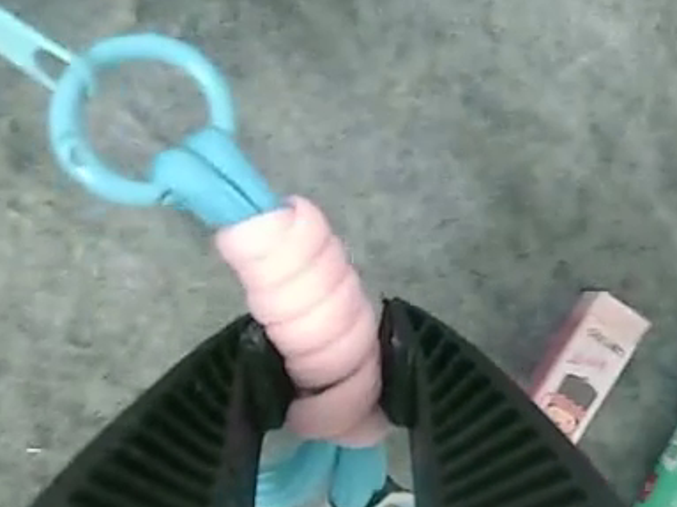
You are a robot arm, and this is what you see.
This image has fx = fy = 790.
What's the range from the camera to the pink eraser box seen at (585,357)? Answer in a sentence.
The camera sees the pink eraser box seen at (585,357) at a depth of 8.2 inches.

What's the range from the camera to the pink charm seen at (303,287)? Answer in a sentence.
The camera sees the pink charm seen at (303,287) at a depth of 4.7 inches.

What's the range from the camera to the spot at pixel (255,350)? Answer in a sentence.
The camera sees the spot at pixel (255,350) at a depth of 4.7 inches.

What's the range from the camera to the spot at pixel (357,371)? Answer in a sentence.
The camera sees the spot at pixel (357,371) at a depth of 5.0 inches.

What's the range from the camera to the spot at pixel (387,281)? Answer in a sentence.
The camera sees the spot at pixel (387,281) at a depth of 8.5 inches.

What's the range from the camera to the spot at pixel (352,140)? Answer in a sentence.
The camera sees the spot at pixel (352,140) at a depth of 8.3 inches.

Q: distance between the spot at pixel (352,140) and the spot at pixel (83,267)? Answer in a sentence.
The 3D distance between the spot at pixel (352,140) and the spot at pixel (83,267) comes to 3.0 inches.

hey which is further back, the spot at pixel (554,228) or the spot at pixel (297,357)
Answer in a sentence.
Between the spot at pixel (297,357) and the spot at pixel (554,228), the one that lies farther from the camera is the spot at pixel (554,228).

